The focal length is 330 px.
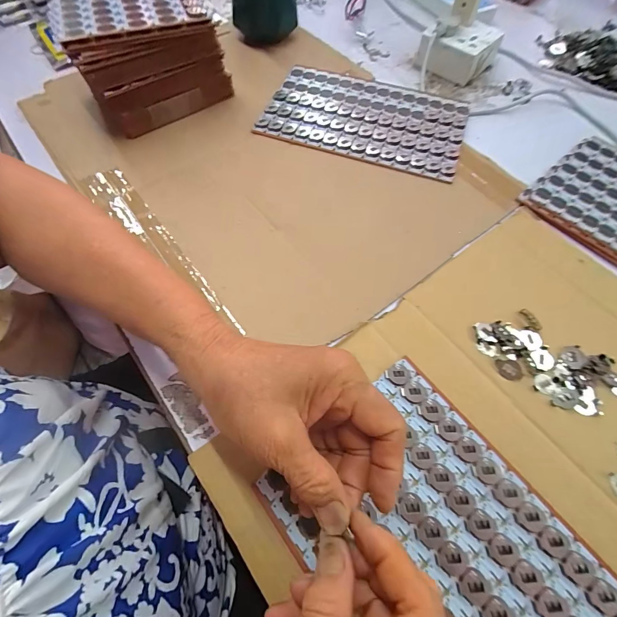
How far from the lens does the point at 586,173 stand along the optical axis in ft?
1.26

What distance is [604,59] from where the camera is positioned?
18.74 inches

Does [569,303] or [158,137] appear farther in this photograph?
[158,137]

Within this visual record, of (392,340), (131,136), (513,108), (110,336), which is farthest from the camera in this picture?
(110,336)

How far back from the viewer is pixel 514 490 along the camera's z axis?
23.0 cm

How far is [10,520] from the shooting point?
6.88 inches

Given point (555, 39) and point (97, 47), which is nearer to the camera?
point (97, 47)

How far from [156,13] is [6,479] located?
0.43m

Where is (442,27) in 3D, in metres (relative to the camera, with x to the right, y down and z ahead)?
(0.186, -0.389, 0.452)

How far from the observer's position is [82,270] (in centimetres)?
22.1

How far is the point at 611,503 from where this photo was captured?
0.23 metres

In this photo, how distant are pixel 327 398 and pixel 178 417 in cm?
14.6

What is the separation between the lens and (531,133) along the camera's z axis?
0.45 m

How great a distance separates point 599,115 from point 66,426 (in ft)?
2.35

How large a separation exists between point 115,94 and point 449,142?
15.28 inches

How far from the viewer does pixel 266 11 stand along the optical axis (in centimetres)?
52.1

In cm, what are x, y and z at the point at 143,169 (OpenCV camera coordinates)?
(-20.8, -17.5, 41.1)

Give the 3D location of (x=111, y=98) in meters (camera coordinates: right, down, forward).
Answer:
(-0.215, -0.230, 0.357)

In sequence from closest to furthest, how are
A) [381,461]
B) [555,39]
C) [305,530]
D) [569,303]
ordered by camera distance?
[381,461] < [305,530] < [569,303] < [555,39]

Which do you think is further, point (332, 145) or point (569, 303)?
point (332, 145)

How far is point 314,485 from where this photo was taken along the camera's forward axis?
16.6cm

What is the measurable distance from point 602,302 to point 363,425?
29.7cm

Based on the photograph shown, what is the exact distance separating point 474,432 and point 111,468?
0.911 feet
